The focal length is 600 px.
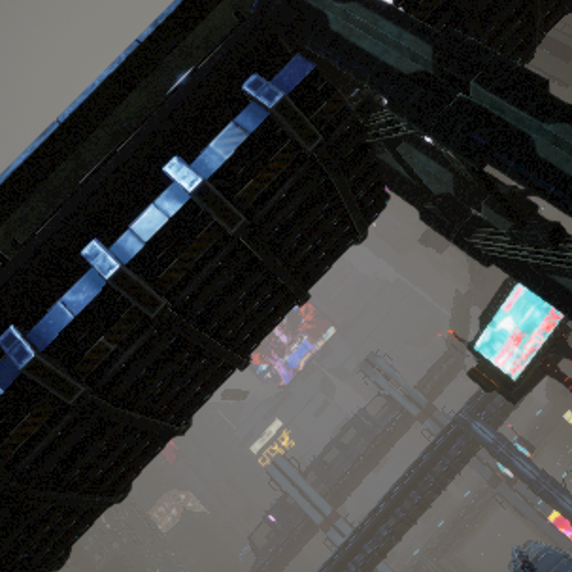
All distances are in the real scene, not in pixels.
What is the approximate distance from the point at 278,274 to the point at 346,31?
3.04 m

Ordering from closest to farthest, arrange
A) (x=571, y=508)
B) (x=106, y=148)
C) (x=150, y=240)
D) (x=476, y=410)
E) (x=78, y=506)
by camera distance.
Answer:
(x=150, y=240) < (x=106, y=148) < (x=78, y=506) < (x=571, y=508) < (x=476, y=410)

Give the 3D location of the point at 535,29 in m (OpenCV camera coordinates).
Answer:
(3.72, -3.76, 8.85)

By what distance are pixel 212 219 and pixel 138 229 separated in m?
0.83

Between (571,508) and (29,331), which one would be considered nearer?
(29,331)

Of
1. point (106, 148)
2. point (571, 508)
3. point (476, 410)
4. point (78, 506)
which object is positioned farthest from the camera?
point (476, 410)

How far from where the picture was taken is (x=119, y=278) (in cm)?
702

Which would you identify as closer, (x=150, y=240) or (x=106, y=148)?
(x=150, y=240)

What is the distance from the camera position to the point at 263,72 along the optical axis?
7.64 meters

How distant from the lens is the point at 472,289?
61133 millimetres

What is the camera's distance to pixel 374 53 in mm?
7014

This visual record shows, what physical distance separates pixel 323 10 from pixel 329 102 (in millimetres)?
1130

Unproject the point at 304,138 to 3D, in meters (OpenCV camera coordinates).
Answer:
(0.27, -1.70, 7.26)

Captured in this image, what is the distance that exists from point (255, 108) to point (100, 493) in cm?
569

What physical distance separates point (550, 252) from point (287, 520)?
189 feet

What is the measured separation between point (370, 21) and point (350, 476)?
5660 centimetres

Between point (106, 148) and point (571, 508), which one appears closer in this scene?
point (106, 148)

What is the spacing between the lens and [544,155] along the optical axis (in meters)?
5.83

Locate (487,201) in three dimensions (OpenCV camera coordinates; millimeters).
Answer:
(2988, -1225, 8650)

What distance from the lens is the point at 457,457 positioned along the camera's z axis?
33.3 metres

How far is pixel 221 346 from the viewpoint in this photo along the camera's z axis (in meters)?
8.19

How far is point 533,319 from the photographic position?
13.3 m

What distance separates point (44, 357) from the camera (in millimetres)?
7038
